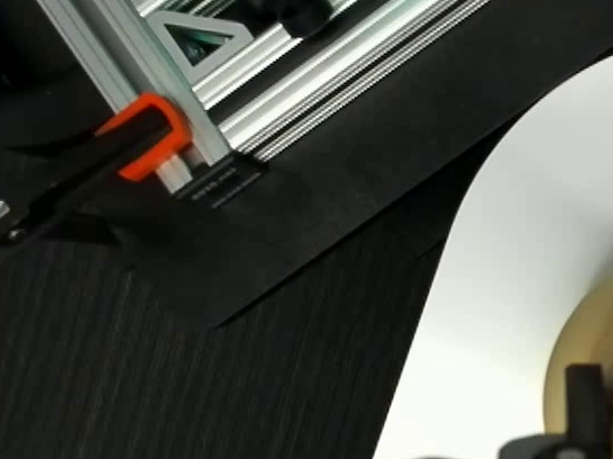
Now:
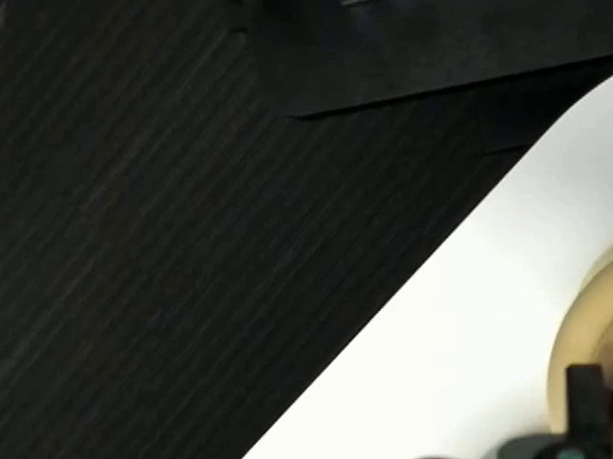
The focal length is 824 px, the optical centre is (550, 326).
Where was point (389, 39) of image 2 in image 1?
[269, 219]
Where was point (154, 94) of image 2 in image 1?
[95, 339]
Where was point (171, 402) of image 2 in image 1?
out of view
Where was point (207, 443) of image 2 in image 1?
out of view
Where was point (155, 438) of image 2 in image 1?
out of view
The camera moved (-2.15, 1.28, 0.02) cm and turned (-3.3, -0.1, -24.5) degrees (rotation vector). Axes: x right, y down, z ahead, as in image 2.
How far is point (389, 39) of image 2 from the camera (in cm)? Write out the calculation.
Match in image 1: (269, 219)
Lens distortion: small
Without the rotation = (269, 219) rotated by (3.3, 0.1, 24.5) degrees = (347, 63)
Shift in x = 347 − 389 = -42 px
Pixels from centre = 347 − 550 = -203 px
Depth = (focal length × move right − pixels from centre × move ahead) ÷ shift = (824 × (-2.15) − (-203) × 0.02) ÷ (-42) = (-1771.6 − (-4.06)) ÷ (-42) = -1767.54 ÷ (-42) = 42.1 cm
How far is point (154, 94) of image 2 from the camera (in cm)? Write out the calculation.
Match in image 1: (95, 339)
Lens distortion: small
Without the rotation = (95, 339) rotated by (3.3, 0.1, 24.5) degrees = (139, 102)
Shift in x = 139 − 154 = -15 px
Pixels from centre = 139 − 550 = -411 px
Depth = (focal length × move right − pixels from centre × move ahead) ÷ shift = (824 × (-2.15) − (-411) × 0.02) ÷ (-15) = (-1771.6 − (-8.22)) ÷ (-15) = -1763.38 ÷ (-15) = 117.6 cm
